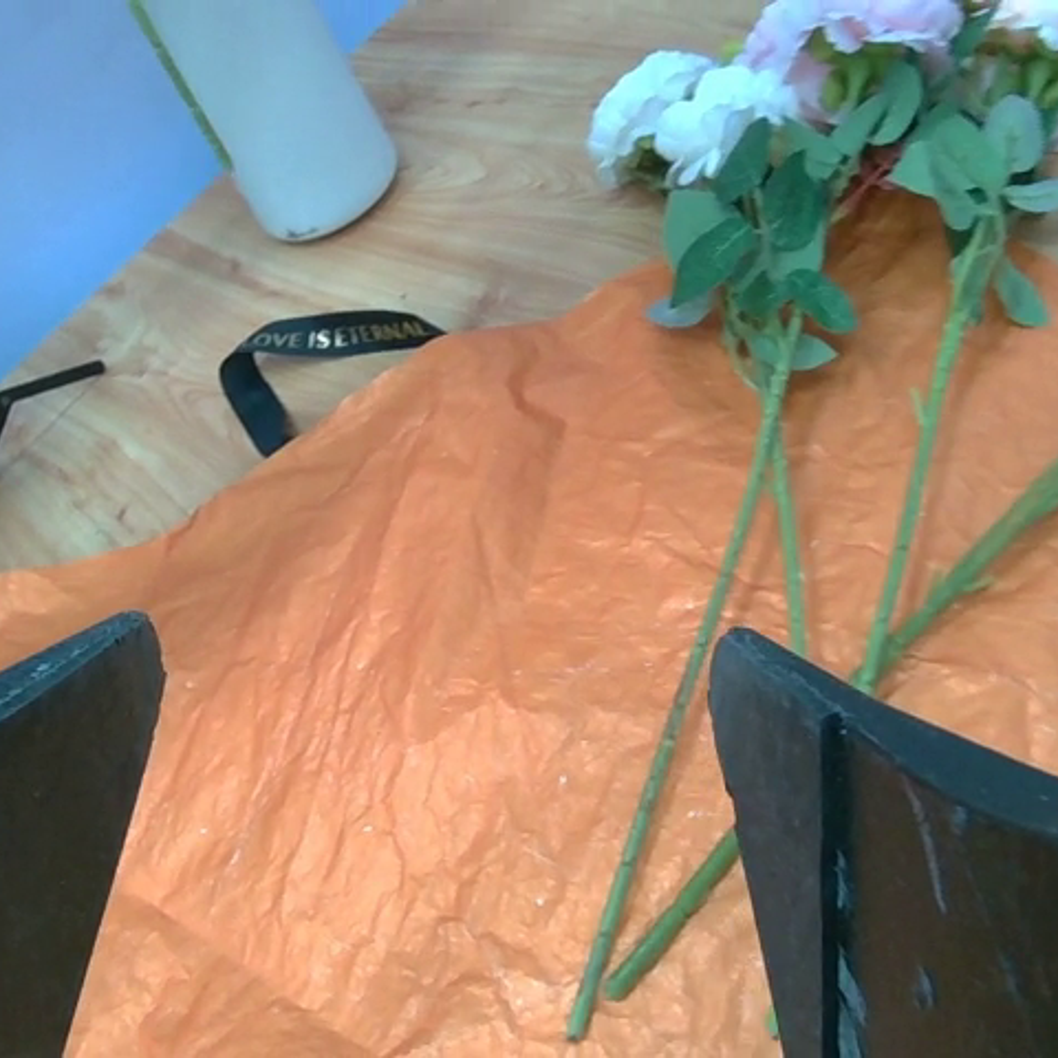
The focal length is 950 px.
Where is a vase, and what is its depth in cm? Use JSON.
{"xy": [254, 60], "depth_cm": 50.5}
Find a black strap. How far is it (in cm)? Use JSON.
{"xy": [331, 336], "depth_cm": 51.6}
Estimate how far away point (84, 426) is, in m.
0.58
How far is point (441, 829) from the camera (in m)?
0.33
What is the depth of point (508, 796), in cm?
32.8
